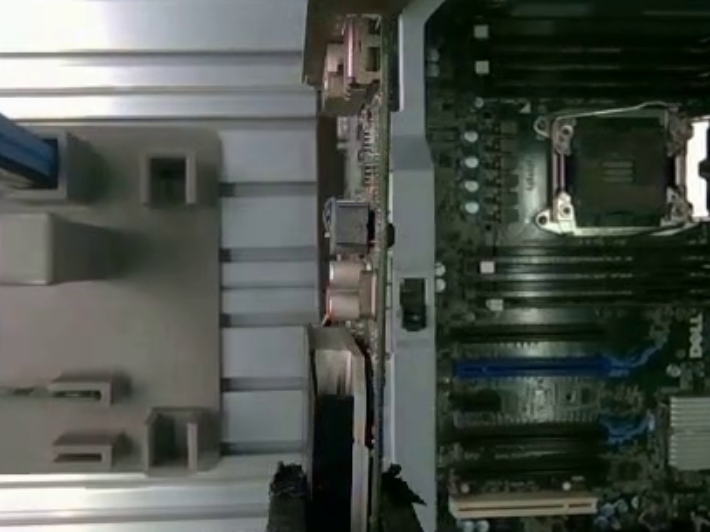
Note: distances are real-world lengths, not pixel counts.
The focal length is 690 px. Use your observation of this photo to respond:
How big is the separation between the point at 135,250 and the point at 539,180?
24.5 centimetres

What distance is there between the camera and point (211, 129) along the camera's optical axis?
0.412 meters

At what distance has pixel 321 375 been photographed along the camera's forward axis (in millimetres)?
142

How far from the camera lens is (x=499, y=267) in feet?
1.362

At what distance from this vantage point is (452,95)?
0.412 m

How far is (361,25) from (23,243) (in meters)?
0.182

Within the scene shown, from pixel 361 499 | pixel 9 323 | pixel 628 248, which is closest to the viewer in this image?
pixel 361 499

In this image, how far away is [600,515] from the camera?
419mm

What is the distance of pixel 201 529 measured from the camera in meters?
0.416

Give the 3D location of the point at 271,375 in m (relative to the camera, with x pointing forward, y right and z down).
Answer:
(0.420, -0.052, 0.068)

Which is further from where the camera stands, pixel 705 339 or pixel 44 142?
pixel 705 339

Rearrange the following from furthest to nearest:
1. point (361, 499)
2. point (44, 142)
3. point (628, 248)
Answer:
1. point (628, 248)
2. point (44, 142)
3. point (361, 499)

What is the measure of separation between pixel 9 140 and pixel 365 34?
0.223 metres

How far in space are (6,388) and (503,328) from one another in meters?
0.298

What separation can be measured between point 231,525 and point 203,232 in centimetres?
18.3

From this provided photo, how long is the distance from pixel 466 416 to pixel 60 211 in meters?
0.272

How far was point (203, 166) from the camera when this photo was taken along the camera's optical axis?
411mm

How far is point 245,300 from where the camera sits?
419mm

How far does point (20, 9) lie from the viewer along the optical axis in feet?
1.316

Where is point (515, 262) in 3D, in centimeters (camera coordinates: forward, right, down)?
(41.6, 9.5, -0.2)

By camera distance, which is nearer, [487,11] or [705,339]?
[487,11]

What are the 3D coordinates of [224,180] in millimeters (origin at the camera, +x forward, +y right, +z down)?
(417, -80, -52)

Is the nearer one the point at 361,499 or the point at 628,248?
the point at 361,499
